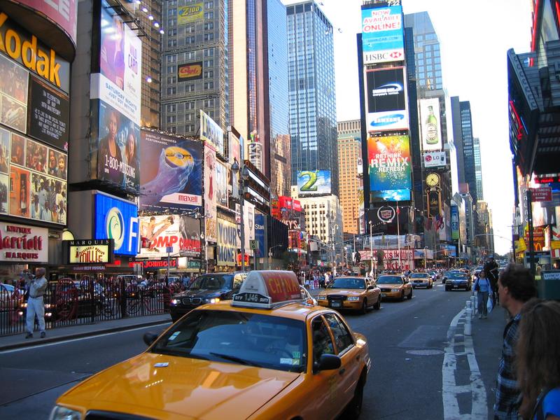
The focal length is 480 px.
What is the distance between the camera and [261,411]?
3189mm

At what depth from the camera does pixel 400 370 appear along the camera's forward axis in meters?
8.59

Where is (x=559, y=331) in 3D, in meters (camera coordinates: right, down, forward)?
(1.31, 0.57, 2.23)

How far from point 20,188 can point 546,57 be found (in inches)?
1294

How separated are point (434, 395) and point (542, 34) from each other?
30.9 m

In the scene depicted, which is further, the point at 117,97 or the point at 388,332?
the point at 117,97

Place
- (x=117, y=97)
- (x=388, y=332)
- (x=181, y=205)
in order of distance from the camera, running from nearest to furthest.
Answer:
(x=388, y=332) → (x=117, y=97) → (x=181, y=205)

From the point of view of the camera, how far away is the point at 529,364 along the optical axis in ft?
7.31

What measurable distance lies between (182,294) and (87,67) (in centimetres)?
3470

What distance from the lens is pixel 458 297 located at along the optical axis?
29.4 metres

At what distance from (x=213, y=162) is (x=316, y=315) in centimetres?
6993

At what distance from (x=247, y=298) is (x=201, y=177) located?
64892 millimetres

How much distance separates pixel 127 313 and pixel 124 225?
30.7 metres

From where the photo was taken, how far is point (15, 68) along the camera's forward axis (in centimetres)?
3278

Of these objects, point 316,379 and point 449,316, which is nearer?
point 316,379

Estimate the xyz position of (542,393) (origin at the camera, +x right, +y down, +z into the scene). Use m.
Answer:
(1.17, 0.82, 2.13)

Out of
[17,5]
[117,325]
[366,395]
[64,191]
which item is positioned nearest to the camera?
[366,395]

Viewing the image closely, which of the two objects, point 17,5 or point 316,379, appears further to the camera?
point 17,5

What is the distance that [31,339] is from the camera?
12.6m

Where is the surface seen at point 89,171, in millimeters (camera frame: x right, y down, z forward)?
(-17253, -3514, 43188)

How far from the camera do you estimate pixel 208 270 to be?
70.7 meters

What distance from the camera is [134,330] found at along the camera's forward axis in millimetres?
15156

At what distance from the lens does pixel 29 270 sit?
35125 mm
